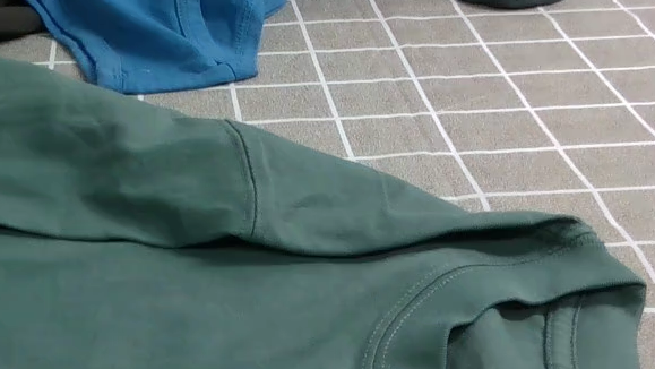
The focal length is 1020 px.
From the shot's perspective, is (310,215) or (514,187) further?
(514,187)

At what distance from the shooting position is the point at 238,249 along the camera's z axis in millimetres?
407

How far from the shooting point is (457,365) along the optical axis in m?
0.352

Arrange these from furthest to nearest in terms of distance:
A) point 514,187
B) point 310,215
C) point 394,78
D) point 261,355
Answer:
point 394,78 → point 514,187 → point 310,215 → point 261,355

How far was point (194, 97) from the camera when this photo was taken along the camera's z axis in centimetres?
52.7

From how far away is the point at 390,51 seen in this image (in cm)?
57.9

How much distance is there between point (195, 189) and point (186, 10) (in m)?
0.191

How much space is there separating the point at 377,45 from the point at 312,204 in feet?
0.647

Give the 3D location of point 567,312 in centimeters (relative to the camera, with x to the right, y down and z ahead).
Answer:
(8.5, 4.6, 37.8)

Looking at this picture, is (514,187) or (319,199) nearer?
(319,199)

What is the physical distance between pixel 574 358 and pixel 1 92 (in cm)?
28.2

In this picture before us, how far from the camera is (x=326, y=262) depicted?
1.312ft

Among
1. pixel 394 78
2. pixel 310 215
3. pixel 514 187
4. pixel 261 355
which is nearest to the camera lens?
pixel 261 355

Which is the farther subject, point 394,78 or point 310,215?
point 394,78

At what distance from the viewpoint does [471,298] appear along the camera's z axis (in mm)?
371

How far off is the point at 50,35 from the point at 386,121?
0.212 metres

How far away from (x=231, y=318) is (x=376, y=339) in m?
0.053

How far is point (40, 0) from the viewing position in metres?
0.583

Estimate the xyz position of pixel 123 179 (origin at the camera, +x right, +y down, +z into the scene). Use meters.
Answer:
(-0.085, -0.002, 0.423)

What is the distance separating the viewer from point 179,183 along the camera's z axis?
41.6 centimetres

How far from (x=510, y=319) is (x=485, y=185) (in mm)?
101

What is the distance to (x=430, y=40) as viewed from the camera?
592 mm

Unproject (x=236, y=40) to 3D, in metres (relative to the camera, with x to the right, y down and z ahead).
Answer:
(-0.050, -0.080, 0.571)
